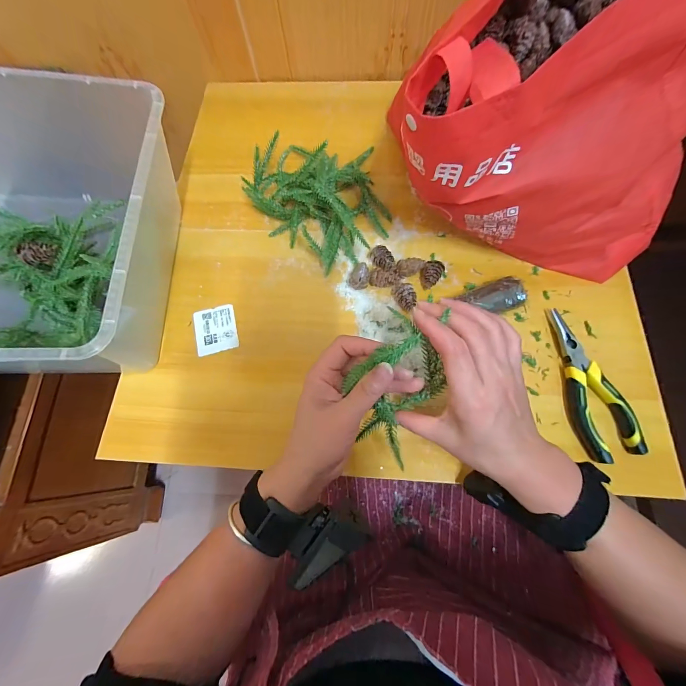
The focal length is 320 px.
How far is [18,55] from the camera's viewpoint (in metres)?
0.534

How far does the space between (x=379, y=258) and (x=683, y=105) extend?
0.972ft

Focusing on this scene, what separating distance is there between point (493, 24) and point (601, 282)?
1.055 feet

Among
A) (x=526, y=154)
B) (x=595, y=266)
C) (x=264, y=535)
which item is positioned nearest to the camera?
(x=264, y=535)

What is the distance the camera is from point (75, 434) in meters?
0.549

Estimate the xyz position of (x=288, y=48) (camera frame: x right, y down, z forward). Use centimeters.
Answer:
(-8.5, -46.0, 49.5)

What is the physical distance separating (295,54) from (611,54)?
45.6 cm

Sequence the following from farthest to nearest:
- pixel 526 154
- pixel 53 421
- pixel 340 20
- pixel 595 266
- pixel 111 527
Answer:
pixel 111 527 → pixel 53 421 → pixel 340 20 → pixel 595 266 → pixel 526 154

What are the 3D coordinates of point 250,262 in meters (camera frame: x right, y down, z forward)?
(-0.120, -0.105, 0.412)

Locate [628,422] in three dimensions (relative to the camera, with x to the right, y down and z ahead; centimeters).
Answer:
(28.3, 7.9, 31.5)

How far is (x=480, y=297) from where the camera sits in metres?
0.357

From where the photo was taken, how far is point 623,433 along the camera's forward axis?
32.1 centimetres

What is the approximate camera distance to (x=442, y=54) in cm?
21.6

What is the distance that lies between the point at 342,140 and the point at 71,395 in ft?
2.022

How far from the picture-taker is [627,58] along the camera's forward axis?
24.0 centimetres

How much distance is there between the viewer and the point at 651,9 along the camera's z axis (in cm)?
21.9

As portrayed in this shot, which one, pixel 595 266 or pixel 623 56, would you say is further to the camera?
pixel 595 266

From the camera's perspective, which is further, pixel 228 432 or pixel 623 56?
pixel 228 432

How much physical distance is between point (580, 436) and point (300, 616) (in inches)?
13.11

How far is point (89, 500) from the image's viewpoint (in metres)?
0.570

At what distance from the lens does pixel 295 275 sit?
405 mm

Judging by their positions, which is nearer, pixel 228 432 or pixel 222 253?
pixel 228 432

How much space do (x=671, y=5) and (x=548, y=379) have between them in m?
0.302
